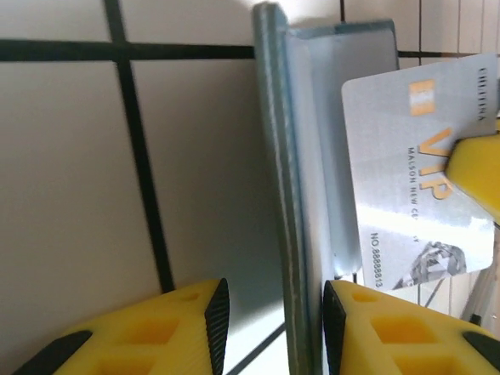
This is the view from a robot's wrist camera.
Tell me how far into the scene the pale credit card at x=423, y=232 sits, measured from the camera.
Answer: Roughly 12.9 centimeters
Sighting down the gripper, is the pale credit card within 3 centimeters of that line?
Answer: No
